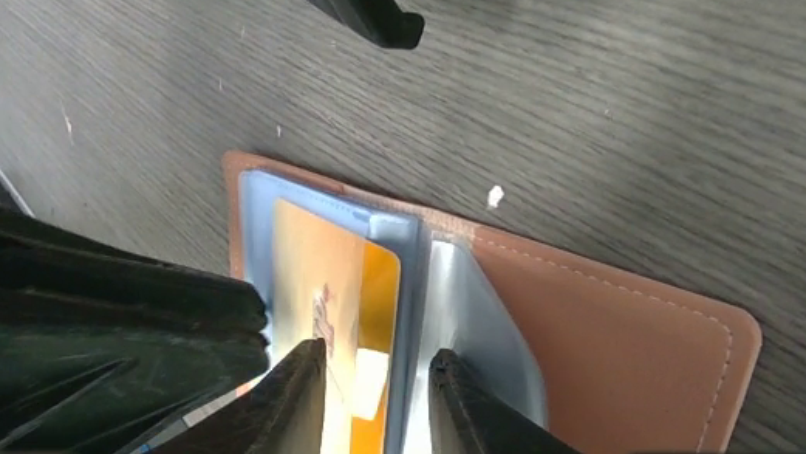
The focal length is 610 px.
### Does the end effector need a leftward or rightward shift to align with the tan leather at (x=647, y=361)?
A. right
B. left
A

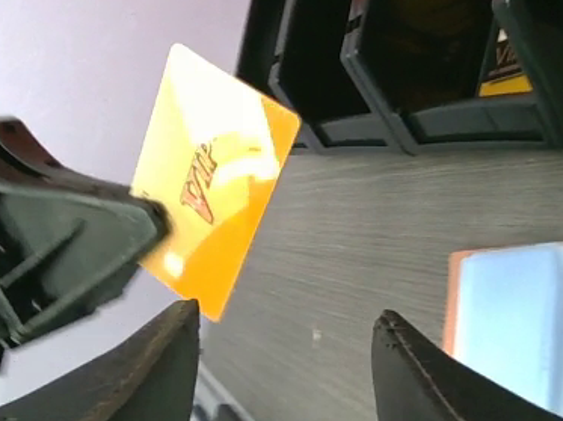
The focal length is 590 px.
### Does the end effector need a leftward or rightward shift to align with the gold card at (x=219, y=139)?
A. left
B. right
A

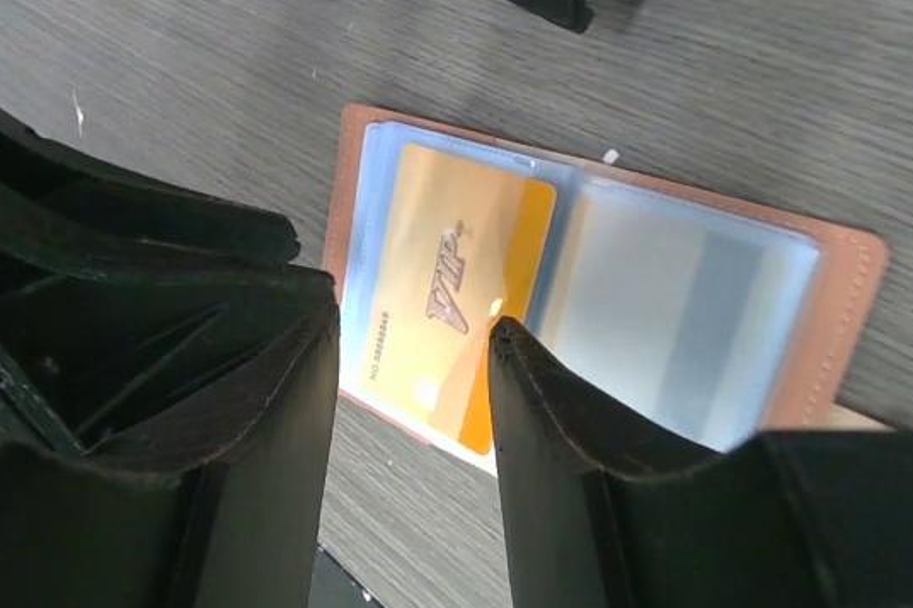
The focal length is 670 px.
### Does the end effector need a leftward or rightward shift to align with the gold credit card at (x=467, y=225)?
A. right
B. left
A

